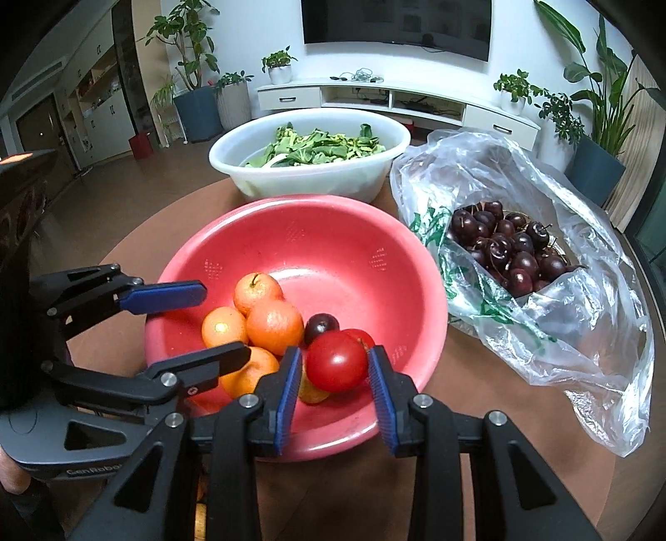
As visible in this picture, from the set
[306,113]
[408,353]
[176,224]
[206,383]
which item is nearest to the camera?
[206,383]

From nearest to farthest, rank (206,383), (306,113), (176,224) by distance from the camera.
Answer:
(206,383)
(176,224)
(306,113)

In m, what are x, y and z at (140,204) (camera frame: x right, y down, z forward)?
(-1.330, -0.577, 1.306)

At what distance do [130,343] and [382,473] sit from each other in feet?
0.804

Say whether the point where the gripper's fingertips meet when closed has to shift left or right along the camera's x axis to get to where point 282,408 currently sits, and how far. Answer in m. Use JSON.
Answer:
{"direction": "left", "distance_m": 0.018}

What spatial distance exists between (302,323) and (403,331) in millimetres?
66

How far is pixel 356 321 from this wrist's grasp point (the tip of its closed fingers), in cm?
6.9

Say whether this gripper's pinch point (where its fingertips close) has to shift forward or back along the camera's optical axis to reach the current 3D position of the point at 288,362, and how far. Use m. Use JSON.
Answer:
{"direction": "back", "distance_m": 0.024}

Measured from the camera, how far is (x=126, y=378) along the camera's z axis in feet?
0.238

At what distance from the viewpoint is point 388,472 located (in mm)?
129

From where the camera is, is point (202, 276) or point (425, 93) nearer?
point (202, 276)

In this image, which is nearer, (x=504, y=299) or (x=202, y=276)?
(x=504, y=299)

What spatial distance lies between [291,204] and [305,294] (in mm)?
77

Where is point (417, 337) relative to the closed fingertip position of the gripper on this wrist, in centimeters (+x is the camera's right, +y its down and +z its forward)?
(4.4, -1.0, 0.2)

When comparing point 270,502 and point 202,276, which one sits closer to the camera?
point 270,502

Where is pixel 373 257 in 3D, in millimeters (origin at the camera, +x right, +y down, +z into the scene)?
(30, -25, 198)

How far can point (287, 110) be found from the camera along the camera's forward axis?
1680 mm

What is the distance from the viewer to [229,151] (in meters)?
0.268

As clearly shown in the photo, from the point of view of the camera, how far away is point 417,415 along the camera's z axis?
72 mm

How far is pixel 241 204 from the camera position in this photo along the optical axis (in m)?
0.308

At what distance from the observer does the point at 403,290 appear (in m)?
0.170

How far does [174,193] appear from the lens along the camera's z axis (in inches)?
52.08

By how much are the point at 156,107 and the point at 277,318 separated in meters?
2.972

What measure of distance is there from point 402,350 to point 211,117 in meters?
2.478

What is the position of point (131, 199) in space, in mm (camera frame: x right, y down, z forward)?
(-1533, -682, 1392)

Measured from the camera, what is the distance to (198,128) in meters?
1.742

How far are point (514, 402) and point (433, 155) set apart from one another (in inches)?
8.65
